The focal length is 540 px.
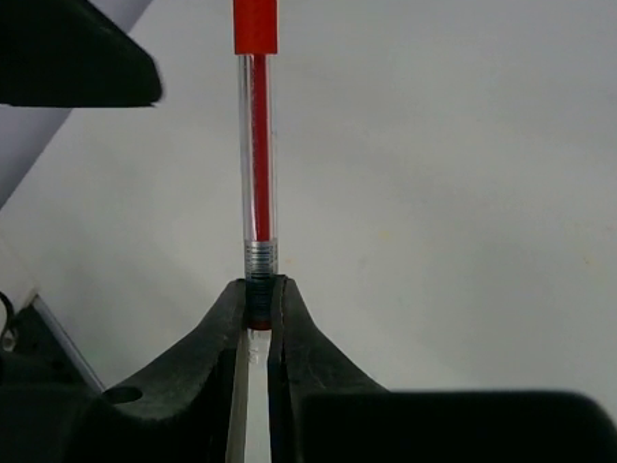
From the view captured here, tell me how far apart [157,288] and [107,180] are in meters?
0.148

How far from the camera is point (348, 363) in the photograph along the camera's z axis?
0.090 m

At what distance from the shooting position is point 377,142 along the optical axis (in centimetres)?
37.5

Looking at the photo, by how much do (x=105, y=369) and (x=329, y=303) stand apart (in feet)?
0.644

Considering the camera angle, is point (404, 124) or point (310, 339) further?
point (404, 124)

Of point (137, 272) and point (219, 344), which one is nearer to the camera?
point (219, 344)

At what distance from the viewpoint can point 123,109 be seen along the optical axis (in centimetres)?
54.5

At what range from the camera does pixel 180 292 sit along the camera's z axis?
0.410m

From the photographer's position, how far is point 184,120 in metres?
0.488

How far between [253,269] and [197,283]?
0.274m

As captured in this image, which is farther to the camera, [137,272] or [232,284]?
[137,272]

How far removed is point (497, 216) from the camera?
315 mm

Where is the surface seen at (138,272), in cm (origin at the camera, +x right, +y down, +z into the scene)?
(-14.1, 3.4, 44.0)

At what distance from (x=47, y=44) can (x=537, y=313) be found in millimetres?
254

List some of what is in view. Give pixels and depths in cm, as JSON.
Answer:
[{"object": "pen", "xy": [254, 56], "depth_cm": 12.9}]

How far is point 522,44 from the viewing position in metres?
0.350

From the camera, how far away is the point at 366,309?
1.088 feet

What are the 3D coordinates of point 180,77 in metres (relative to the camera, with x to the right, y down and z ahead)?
(-0.125, -0.150, 0.518)
